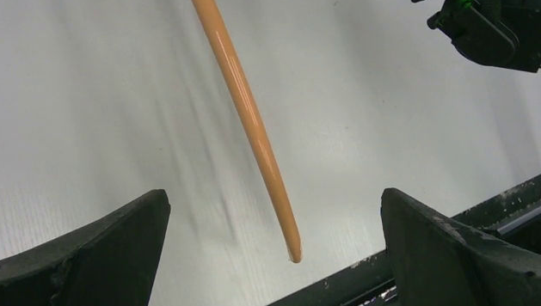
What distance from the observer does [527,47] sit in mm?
258

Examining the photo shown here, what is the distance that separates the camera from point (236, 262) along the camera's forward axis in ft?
1.185

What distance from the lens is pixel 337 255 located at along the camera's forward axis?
41.0 centimetres

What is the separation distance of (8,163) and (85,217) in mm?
72

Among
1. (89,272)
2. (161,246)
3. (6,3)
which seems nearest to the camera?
(89,272)

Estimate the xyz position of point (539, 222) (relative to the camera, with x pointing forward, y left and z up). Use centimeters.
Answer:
(55.2, -40.9, -10.5)

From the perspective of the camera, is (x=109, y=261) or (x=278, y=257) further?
(x=278, y=257)

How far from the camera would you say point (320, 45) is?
437 millimetres

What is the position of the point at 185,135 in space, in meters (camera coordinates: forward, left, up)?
(0.356, 0.081, 0.017)

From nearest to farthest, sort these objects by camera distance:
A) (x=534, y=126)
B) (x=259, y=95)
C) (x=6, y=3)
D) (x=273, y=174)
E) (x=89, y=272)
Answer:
1. (x=89, y=272)
2. (x=273, y=174)
3. (x=6, y=3)
4. (x=259, y=95)
5. (x=534, y=126)

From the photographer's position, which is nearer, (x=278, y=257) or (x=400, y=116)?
(x=278, y=257)

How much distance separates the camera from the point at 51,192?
1.001 ft

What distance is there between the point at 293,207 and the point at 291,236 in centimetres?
14.1

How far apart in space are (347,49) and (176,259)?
0.310 metres

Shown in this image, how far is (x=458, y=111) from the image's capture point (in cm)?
52.3

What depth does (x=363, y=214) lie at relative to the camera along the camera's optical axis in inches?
16.96

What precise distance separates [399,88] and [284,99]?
0.172m

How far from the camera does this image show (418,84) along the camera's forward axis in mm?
497

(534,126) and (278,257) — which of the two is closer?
(278,257)

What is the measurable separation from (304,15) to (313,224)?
24.2 cm

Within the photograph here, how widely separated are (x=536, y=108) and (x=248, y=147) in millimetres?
525

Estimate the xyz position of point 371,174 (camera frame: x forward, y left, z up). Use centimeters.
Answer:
(44.4, -12.2, -2.5)

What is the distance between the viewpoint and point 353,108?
1.458 ft
